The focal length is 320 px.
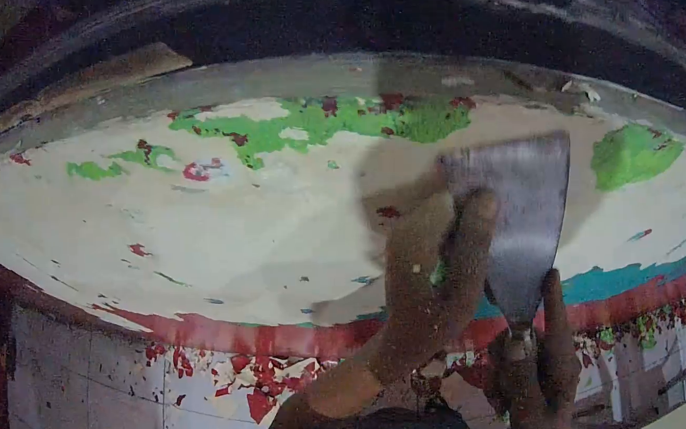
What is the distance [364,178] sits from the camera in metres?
0.179

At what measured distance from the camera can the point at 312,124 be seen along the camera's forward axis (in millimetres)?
146

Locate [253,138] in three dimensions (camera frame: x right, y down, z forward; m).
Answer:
(-0.045, -0.038, 0.155)

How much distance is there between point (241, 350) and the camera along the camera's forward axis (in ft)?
4.190

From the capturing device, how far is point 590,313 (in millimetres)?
1198

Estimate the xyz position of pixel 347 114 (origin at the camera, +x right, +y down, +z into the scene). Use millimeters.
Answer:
(1, -45, 139)

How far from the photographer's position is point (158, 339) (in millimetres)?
1313

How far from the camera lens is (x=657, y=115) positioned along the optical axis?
0.127 metres

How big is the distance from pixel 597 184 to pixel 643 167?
42 millimetres

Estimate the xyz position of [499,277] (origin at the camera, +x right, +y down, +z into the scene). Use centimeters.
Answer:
(9.3, 3.8, 17.4)

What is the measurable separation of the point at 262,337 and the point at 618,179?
1.384 metres

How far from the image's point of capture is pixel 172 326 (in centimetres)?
131.1

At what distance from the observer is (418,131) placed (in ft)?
0.481

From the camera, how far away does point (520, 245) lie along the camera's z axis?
0.538 ft
